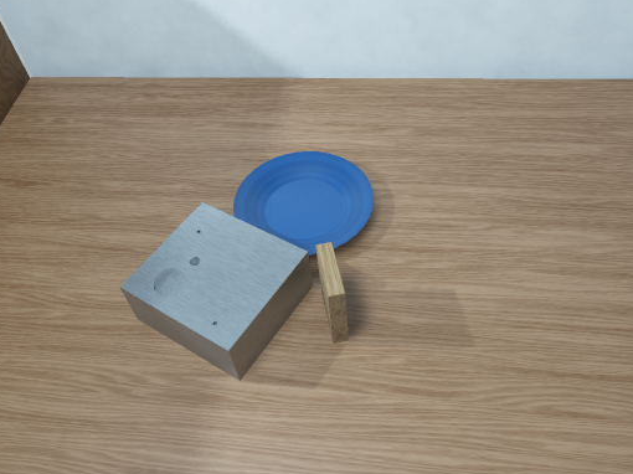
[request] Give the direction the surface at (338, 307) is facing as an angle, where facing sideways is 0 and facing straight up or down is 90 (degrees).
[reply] Around 0°.
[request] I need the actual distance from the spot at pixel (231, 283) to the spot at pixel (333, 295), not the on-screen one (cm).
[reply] Around 14 cm.
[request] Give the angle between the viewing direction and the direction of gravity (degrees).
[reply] Around 40°.
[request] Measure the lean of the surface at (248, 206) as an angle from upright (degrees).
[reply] Around 65°.
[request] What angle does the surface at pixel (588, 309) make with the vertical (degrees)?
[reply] Around 90°.
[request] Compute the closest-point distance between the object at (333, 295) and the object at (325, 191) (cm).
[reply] Around 5 cm.
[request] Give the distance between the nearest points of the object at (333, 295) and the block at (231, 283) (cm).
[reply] Around 2 cm.
